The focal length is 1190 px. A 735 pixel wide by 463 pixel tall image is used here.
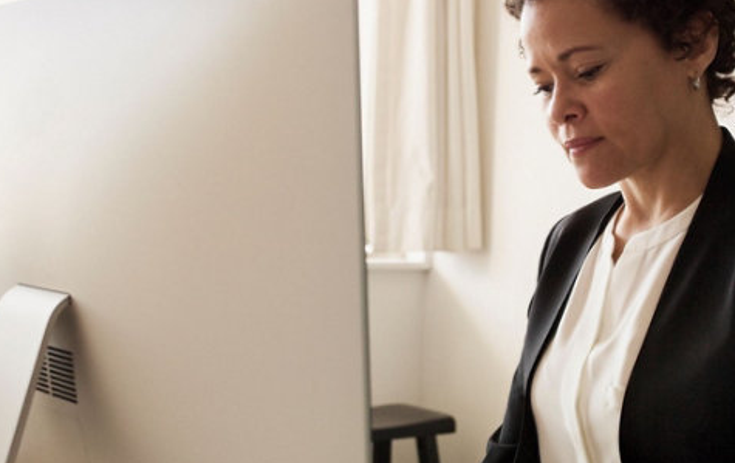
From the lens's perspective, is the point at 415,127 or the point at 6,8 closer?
the point at 6,8

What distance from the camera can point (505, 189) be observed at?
11.4 ft

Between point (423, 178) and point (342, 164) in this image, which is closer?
point (342, 164)

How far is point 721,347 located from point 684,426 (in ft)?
0.30

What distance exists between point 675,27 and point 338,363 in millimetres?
872

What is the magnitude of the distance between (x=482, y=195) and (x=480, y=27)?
0.50 m

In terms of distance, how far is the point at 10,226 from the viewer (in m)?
0.95

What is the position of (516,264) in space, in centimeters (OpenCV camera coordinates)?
(43, 9, 343)

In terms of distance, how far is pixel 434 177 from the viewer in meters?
3.47

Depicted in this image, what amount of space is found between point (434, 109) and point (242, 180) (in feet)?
9.18

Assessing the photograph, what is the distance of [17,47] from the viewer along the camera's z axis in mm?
921

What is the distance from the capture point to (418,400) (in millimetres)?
3807

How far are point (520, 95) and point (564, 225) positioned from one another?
73.1 inches

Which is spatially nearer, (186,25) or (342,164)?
(342,164)

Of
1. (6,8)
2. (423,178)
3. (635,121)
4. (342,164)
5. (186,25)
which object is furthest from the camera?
(423,178)

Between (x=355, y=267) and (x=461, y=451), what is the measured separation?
10.2ft

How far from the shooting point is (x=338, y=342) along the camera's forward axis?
2.06 ft

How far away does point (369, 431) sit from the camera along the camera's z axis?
2.02ft

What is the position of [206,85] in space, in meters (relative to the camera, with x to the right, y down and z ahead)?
(-0.10, -0.09, 0.71)

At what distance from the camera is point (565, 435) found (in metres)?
1.38

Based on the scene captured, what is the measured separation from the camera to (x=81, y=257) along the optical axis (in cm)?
85

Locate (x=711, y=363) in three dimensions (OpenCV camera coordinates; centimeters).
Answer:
(35, 13, 122)

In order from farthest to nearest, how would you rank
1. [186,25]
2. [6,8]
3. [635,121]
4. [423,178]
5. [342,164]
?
[423,178]
[635,121]
[6,8]
[186,25]
[342,164]
